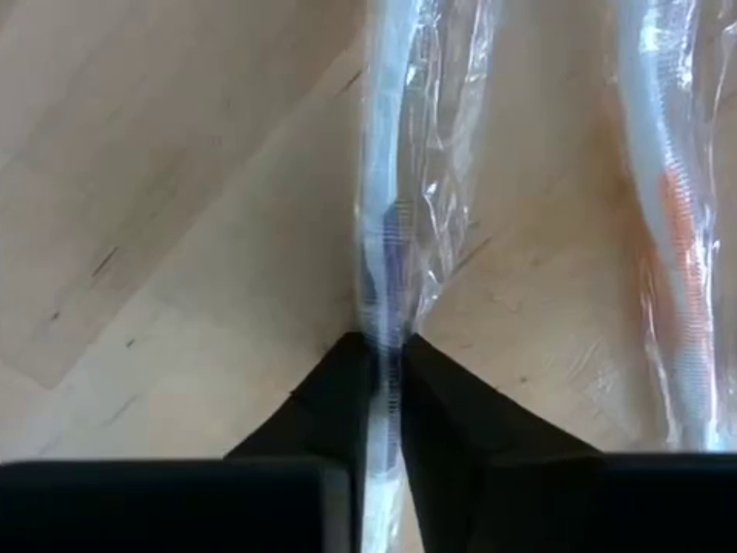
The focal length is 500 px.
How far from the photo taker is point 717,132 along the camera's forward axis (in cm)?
9.3

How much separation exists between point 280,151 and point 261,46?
0.057 ft

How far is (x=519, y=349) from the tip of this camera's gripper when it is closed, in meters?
0.03

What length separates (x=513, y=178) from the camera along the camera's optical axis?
0.09m

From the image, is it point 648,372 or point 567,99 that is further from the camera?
point 648,372

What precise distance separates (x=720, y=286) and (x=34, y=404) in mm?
148

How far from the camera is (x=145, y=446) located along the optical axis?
0.11 metres

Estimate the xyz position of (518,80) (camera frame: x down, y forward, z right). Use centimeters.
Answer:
(-3.4, 8.7, 2.6)

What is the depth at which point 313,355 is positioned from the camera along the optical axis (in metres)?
0.11

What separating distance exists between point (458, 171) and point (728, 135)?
50 millimetres

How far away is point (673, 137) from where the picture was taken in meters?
0.09

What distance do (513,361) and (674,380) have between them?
0.121 ft

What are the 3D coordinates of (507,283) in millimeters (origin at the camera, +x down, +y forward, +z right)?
(1, 103, 28)

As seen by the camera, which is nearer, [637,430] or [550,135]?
[550,135]

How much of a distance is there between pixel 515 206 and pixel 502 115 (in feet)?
0.06

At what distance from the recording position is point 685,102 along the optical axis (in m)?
0.09

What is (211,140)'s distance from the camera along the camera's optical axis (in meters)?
0.09

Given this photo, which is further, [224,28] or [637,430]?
[637,430]

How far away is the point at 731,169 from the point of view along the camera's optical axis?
0.10 m

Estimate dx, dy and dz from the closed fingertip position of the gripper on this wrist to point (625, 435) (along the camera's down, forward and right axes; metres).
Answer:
(0.020, 0.012, 0.056)

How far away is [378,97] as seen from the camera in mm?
87

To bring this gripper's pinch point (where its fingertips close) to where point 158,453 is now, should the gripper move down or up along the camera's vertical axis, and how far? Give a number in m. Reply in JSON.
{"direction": "down", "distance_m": 0.024}

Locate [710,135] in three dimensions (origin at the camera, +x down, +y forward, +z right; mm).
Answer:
(-26, 94, 62)

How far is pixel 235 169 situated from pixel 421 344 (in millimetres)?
48

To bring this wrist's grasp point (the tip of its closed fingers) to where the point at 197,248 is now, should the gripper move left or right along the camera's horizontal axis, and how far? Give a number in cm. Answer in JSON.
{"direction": "left", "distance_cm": 3.8}
